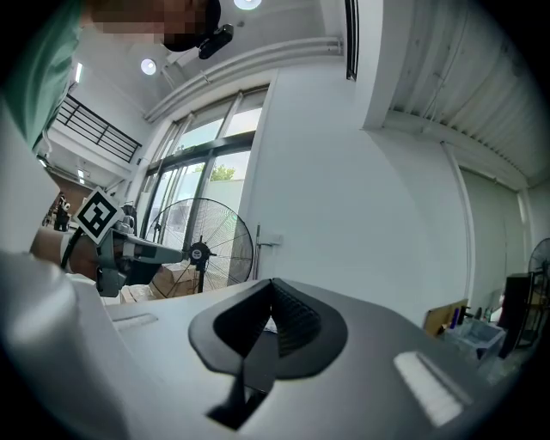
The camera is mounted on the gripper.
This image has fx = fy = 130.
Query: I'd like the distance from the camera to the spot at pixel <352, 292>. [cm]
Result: It's roughly 74.8 centimetres from the lens.
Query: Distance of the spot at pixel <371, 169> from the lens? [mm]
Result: Looks like 909 millimetres.
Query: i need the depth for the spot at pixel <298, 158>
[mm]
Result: 1118 millimetres, roughly.
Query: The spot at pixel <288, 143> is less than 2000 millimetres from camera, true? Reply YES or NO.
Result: YES.
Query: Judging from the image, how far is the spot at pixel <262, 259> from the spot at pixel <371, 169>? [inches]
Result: About 46.1 inches.
